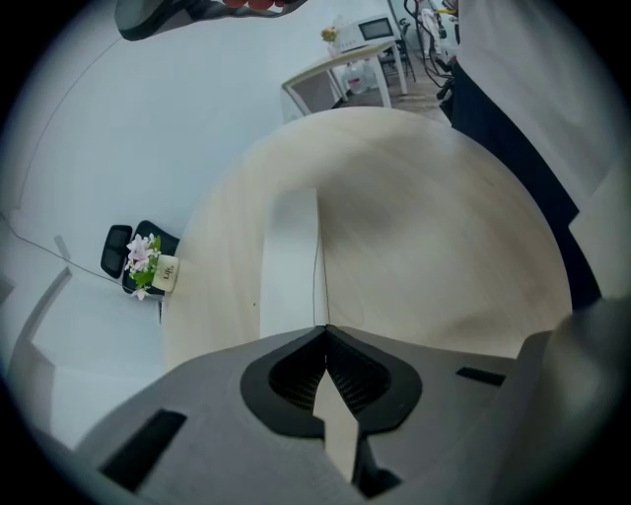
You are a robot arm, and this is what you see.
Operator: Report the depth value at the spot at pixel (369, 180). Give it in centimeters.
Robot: I'd say 14.5 centimeters.
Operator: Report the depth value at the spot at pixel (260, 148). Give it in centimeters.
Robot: I'd say 34.1 centimeters.
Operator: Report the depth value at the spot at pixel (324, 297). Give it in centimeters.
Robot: I'd say 13.3 centimeters.
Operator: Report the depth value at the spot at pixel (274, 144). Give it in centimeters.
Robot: I'd say 30.4 centimeters.
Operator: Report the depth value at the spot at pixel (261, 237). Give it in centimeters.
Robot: I'd say 19.9 centimeters.
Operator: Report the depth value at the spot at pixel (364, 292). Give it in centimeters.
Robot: I'd say 11.4 centimeters.
